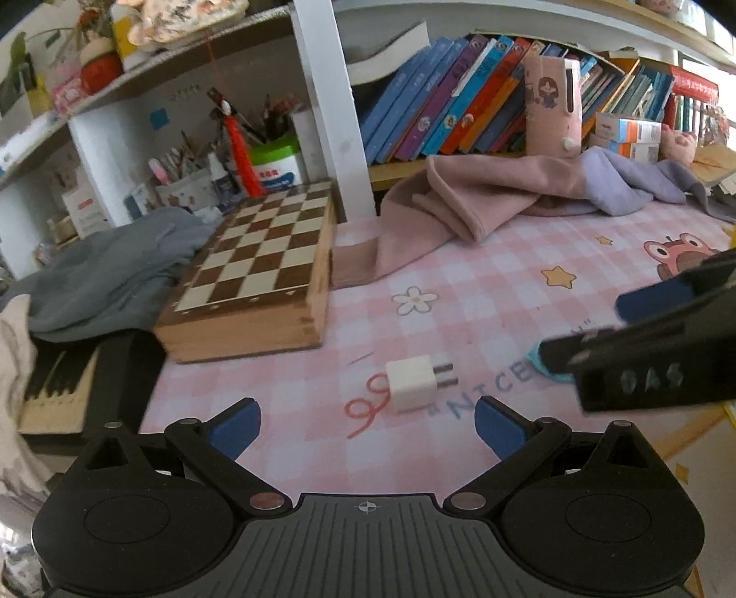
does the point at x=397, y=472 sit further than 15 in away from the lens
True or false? False.
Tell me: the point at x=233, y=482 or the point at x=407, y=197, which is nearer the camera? The point at x=233, y=482.
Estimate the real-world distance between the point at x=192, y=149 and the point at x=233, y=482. 26.9 in.
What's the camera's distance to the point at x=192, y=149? 21.6 in.
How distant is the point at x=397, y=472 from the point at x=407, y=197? 12.7 in.
